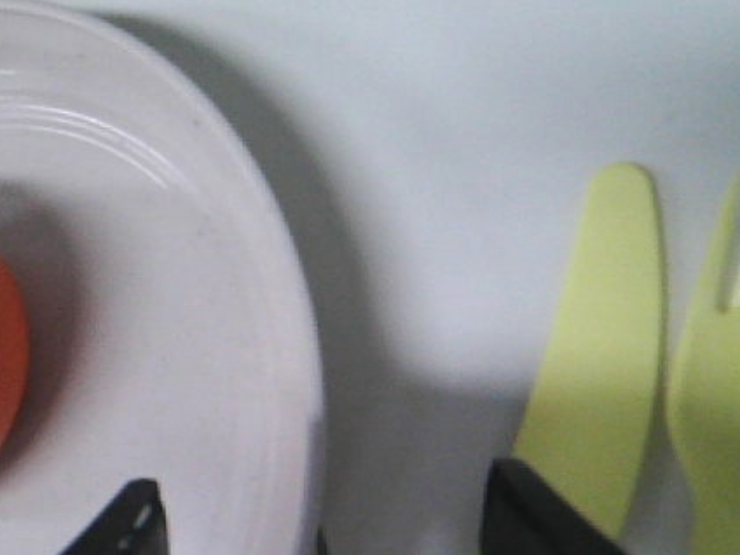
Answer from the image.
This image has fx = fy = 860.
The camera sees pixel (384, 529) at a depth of 17 cm.
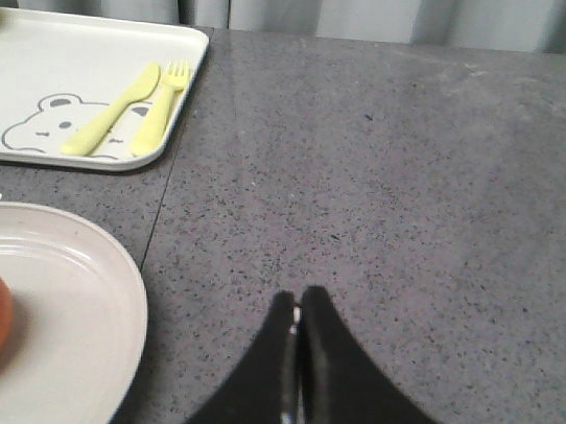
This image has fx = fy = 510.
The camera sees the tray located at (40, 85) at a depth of 47 cm.
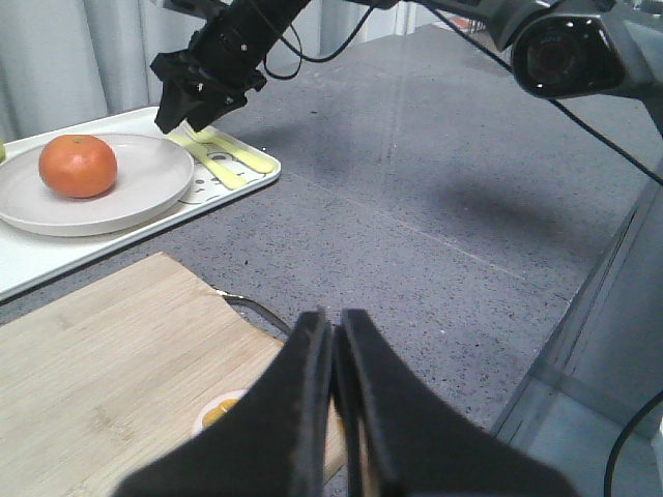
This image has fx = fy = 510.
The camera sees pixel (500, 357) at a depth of 39 cm.
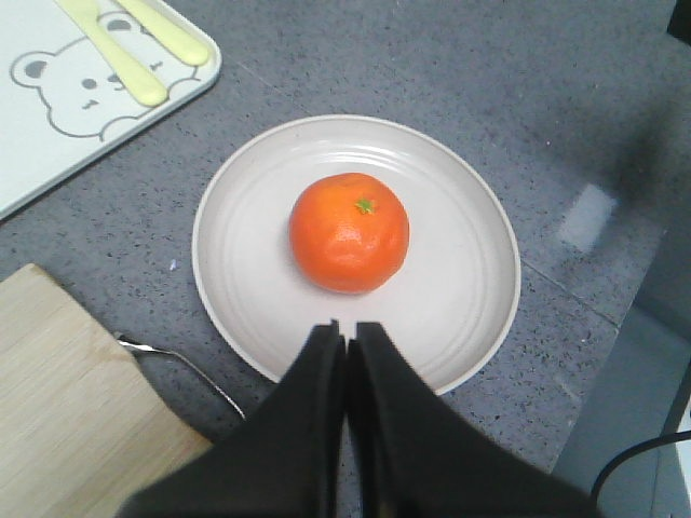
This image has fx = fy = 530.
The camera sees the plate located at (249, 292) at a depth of 32 cm.
